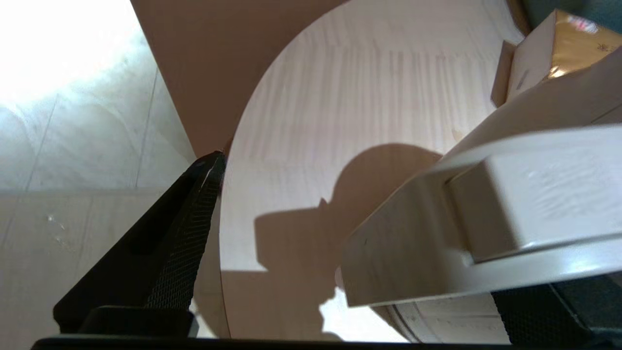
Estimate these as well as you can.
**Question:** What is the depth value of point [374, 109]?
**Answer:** 0.297 m.

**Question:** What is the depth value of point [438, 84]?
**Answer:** 0.325 m.

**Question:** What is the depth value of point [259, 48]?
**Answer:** 0.488 m.

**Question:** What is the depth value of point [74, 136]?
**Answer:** 1.081 m.

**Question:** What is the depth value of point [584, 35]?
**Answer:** 0.299 m.

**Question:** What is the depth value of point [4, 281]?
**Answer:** 0.894 m.

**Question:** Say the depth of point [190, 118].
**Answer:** 0.666 m.

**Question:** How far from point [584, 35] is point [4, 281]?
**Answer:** 1.355 m.

